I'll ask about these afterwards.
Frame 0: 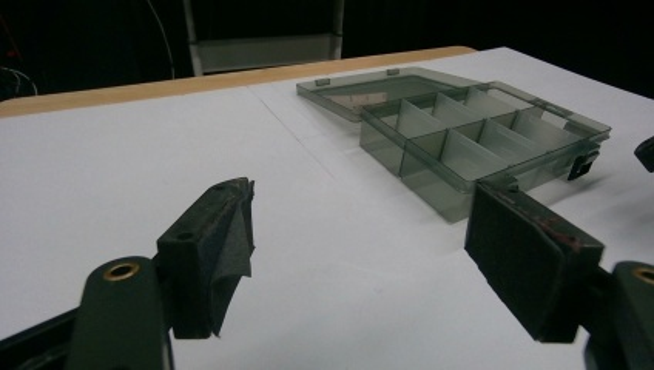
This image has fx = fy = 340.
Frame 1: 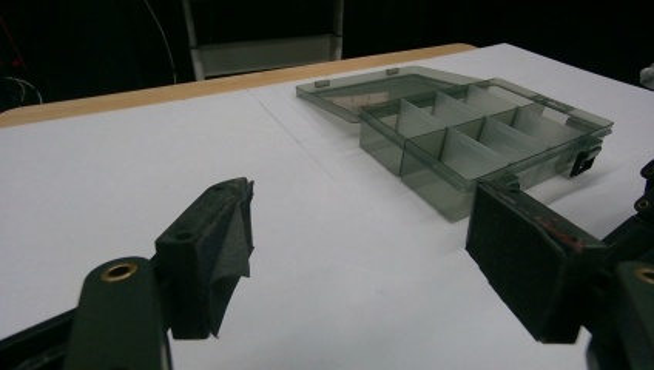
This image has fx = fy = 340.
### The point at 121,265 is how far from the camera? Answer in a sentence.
From where the picture was taken, the point at 121,265 is about 2.6 in away.

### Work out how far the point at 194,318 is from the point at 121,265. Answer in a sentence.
In the real scene, the point at 194,318 and the point at 121,265 are separated by 0.7 in, point to point.

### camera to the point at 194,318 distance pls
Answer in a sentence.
The point at 194,318 lies at roughly 2.8 in from the camera.

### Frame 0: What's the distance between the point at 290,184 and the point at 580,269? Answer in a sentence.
The real-world distance between the point at 290,184 and the point at 580,269 is approximately 12.8 in.

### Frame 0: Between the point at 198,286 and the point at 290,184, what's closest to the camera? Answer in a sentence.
When the point at 198,286 and the point at 290,184 are compared by distance to the camera, the closer is the point at 198,286.

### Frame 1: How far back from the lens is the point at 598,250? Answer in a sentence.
The image puts the point at 598,250 at a depth of 2.5 in.

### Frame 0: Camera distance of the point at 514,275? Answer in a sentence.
Along the camera's viewing axis, the point at 514,275 is 3.1 in out.

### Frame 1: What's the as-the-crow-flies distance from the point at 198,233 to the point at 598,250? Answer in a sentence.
The estimated distance from the point at 598,250 to the point at 198,233 is 3.1 in.

